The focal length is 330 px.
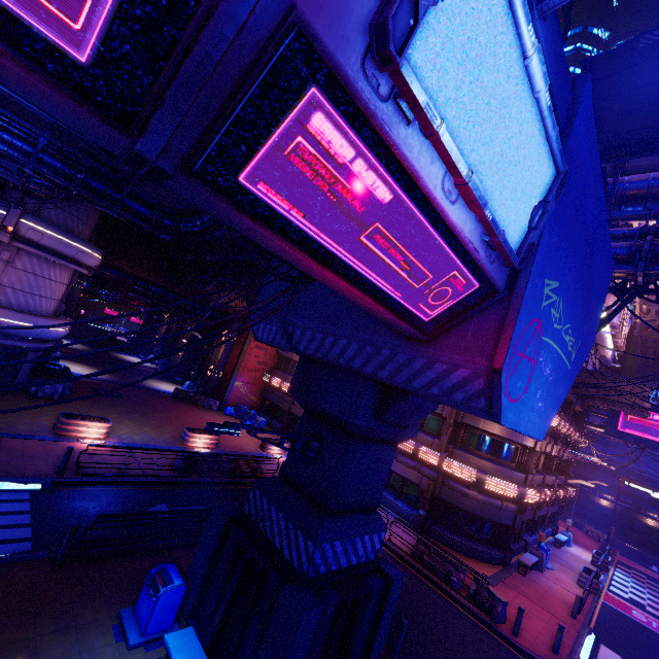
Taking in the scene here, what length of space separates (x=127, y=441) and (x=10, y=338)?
7642 mm

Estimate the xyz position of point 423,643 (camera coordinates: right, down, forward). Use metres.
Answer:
(3.14, 10.46, 10.99)

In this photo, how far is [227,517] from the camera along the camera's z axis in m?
8.70

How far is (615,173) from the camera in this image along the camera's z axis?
12.7 metres

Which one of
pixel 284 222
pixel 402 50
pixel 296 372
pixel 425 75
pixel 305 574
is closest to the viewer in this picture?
pixel 402 50

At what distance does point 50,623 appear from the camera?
7211 millimetres

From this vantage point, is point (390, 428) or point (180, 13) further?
point (390, 428)

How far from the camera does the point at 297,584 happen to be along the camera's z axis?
23.2ft

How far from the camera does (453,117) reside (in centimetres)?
308

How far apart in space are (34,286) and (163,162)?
2028 cm

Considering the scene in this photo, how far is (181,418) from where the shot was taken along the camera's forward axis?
25078mm

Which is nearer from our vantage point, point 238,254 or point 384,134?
point 384,134

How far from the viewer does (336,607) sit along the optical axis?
733 centimetres

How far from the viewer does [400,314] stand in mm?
5277

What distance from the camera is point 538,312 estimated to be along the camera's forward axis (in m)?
5.83

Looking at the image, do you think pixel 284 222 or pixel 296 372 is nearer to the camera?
pixel 284 222

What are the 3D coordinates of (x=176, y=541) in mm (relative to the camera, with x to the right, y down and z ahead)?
(-5239, 7250, 11289)

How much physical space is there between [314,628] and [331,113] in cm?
877

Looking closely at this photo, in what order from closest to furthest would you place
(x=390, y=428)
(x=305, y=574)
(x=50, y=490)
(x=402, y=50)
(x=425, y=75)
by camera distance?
(x=402, y=50) → (x=425, y=75) → (x=305, y=574) → (x=390, y=428) → (x=50, y=490)

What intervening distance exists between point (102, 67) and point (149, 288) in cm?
3279

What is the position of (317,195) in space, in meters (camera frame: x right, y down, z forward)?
(-0.12, -1.35, 3.32)

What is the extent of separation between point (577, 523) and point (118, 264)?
58.1 metres

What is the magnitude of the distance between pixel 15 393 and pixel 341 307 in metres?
21.3
